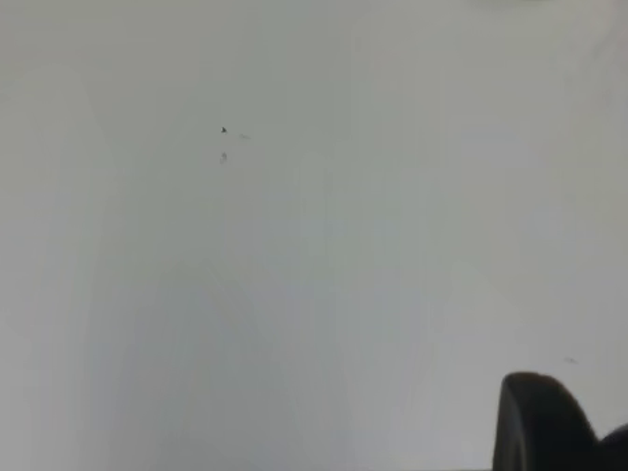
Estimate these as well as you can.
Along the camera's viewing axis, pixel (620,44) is 60.0 cm out.
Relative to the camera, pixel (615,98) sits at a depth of 57.8 cm.
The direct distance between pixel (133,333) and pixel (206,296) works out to 4.9 cm.
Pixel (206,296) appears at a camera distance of 51.0 cm.
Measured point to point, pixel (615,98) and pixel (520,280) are 15.7 cm apart.
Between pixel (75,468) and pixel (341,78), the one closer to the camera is pixel (75,468).
